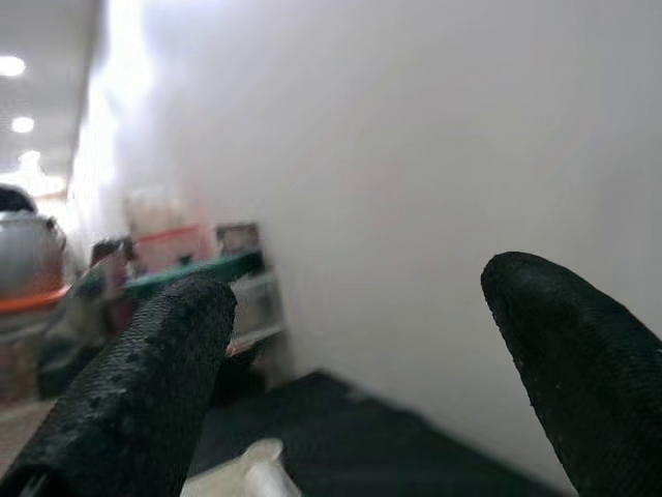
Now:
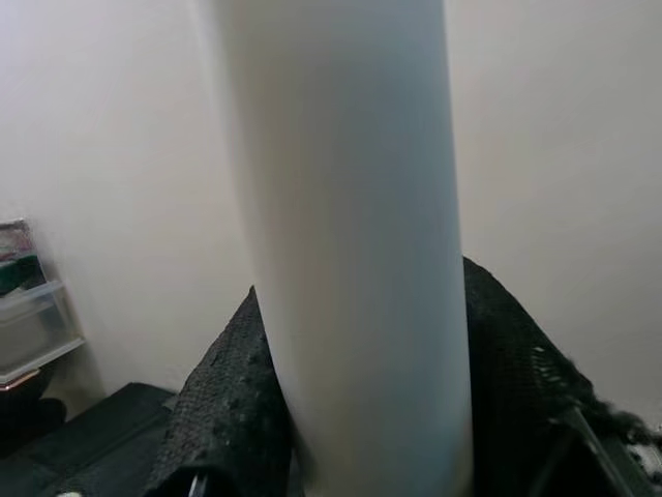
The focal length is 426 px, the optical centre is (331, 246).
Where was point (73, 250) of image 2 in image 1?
[288, 250]
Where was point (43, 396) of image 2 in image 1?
[252, 365]
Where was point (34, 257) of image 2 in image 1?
[259, 253]
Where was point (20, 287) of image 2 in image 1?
[247, 274]
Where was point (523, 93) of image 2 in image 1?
out of view
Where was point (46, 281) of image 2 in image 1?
[265, 274]
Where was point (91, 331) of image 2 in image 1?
[292, 321]
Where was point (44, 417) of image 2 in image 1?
[251, 384]
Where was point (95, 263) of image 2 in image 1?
[303, 264]
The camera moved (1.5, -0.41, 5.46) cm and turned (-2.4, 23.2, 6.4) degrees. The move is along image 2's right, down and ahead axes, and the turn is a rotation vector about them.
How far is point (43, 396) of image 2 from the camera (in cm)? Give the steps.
Same point in image 1: (252, 365)
Lens distortion: small
Corrected for the turn = (252, 365) rotated by (2.4, -23.2, -6.4) degrees = (66, 384)
Disparity in x = 66 − 43 = 23 px
Pixels from centre = 66 − 331 = -265 px
Depth = (focal length × move right − pixels from centre × move ahead) ÷ disparity = (426 × 1.5 − (-265) × 5.46) ÷ 23 = (639 − (-1446.9)) ÷ 23 = 2085.9 ÷ 23 = 90.7 cm
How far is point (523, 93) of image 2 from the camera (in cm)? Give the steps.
Same point in image 1: out of view, so can't triangulate
Depth by eye ≈ 38.5 cm
